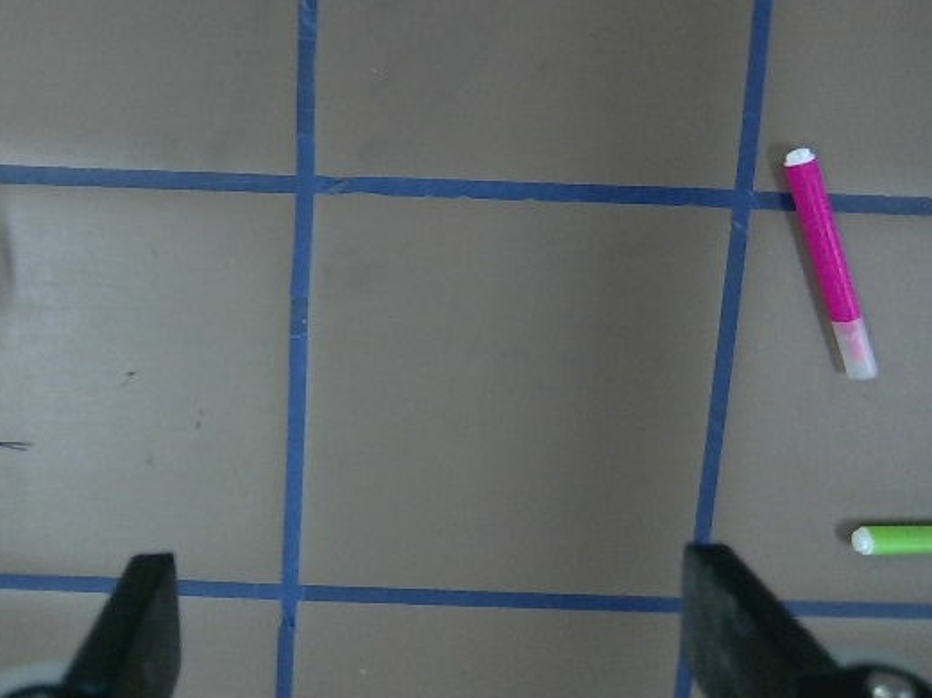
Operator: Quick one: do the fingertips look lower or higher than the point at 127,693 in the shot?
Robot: higher
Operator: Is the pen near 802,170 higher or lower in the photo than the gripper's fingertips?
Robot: higher
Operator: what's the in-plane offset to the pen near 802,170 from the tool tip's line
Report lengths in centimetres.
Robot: right 21.7 cm / up 7.8 cm
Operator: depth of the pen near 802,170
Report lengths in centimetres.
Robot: 43.5 cm
